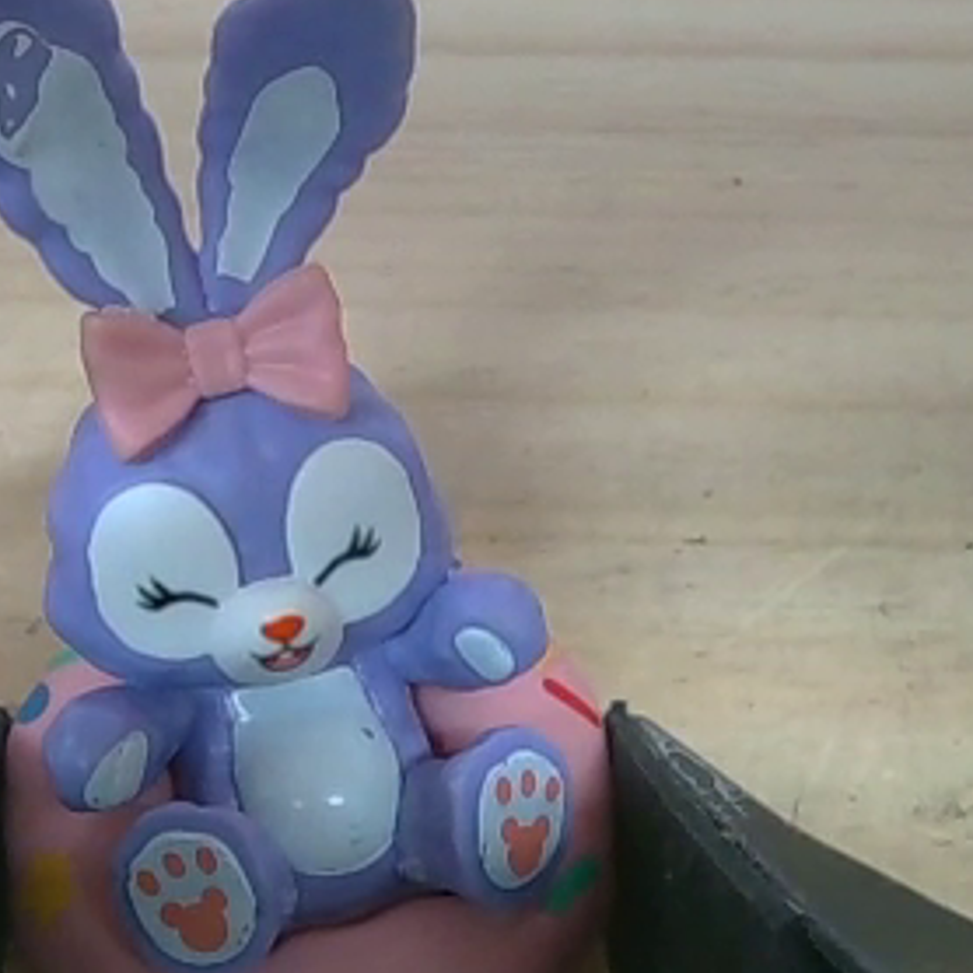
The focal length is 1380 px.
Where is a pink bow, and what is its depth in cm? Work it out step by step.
Pixel: (148, 369)
Opposite edges: (92, 386), (342, 336)
Size in the image = sqrt((342 - 92)^2 + (386 - 336)^2) = 255 px
True size: about 2.1 cm
Depth = focal length * true size / size in the image = 1380 * 2.1 / 255 = 11.4 cm
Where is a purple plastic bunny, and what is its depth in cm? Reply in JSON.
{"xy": [260, 575], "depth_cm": 11.3}
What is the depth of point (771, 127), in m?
0.196
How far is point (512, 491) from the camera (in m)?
0.170
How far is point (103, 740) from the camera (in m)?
0.117
